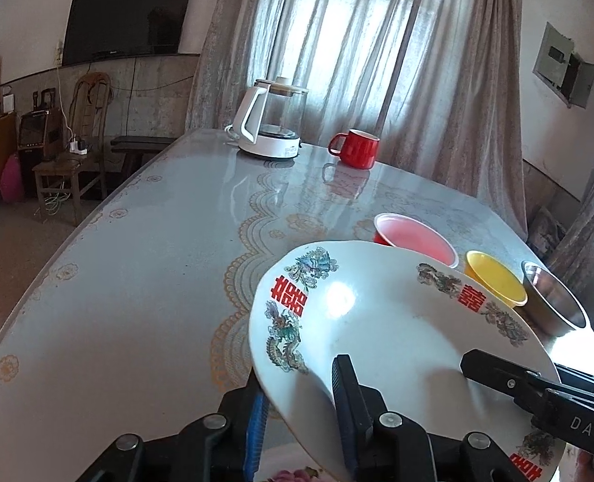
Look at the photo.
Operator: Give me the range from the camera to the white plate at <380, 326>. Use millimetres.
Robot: 170 mm
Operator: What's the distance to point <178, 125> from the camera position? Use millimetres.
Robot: 1768 mm
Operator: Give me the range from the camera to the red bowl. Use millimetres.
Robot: 380 mm
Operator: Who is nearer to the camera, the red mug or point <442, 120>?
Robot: The red mug
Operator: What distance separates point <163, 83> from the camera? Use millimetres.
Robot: 1618 mm
